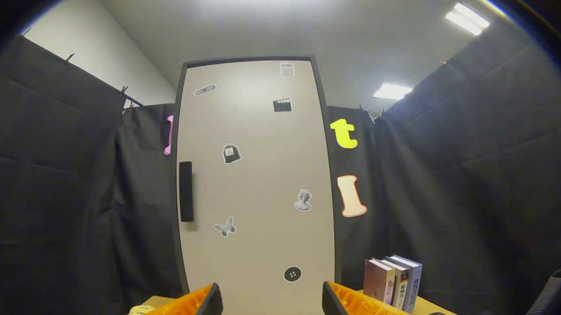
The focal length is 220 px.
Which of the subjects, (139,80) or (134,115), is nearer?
(134,115)

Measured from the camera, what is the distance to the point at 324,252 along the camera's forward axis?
0.420 meters

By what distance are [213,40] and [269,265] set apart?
9.026 ft

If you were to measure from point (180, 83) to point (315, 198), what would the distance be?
494mm

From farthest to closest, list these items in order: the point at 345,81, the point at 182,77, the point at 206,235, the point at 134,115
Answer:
the point at 345,81, the point at 134,115, the point at 182,77, the point at 206,235

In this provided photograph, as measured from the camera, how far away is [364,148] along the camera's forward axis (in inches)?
59.46

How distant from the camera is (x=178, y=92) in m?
0.517

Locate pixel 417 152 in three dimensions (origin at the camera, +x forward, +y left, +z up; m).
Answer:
(1.033, -0.748, 0.068)

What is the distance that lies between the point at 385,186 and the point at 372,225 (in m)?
0.297

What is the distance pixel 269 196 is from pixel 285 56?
45.1cm

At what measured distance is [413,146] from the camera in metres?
1.071

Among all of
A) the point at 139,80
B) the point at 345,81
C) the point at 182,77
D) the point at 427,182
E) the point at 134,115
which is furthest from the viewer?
the point at 345,81

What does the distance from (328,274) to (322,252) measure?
60 millimetres

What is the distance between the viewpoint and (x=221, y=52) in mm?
2431

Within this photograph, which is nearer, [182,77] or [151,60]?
[182,77]

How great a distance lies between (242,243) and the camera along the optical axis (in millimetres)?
415

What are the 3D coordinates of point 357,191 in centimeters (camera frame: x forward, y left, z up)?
(134.7, -50.6, -24.0)

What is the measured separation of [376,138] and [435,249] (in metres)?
0.965

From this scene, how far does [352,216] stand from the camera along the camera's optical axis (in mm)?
1252

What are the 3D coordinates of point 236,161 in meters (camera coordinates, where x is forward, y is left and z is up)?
(0.469, 0.097, -0.008)

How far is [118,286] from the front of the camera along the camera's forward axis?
72.5cm

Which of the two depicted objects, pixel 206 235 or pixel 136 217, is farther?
pixel 136 217

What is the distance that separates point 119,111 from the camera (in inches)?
50.33
